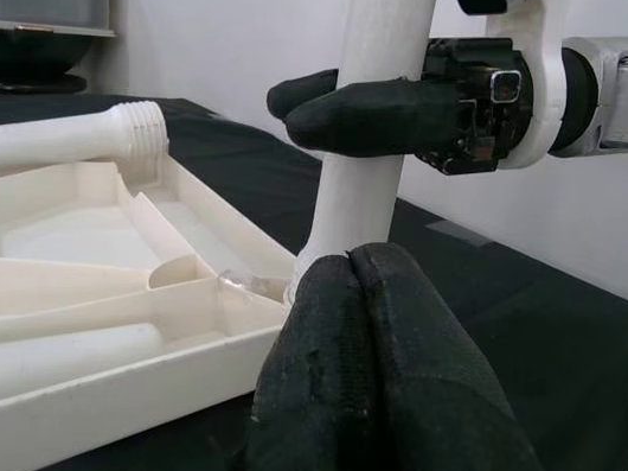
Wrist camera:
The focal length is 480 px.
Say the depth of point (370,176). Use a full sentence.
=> Looking through the camera, point (370,176) is about 21.1 centimeters away.
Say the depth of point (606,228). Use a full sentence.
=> Looking through the camera, point (606,228) is about 40.4 centimeters away.
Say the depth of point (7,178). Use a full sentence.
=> Looking through the camera, point (7,178) is about 35.9 centimeters away.
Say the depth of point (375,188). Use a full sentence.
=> Looking through the camera, point (375,188) is about 21.4 centimeters away.
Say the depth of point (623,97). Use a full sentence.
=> Looking through the camera, point (623,97) is about 22.6 centimeters away.
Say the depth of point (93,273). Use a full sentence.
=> Looking through the camera, point (93,273) is about 26.5 centimeters away.
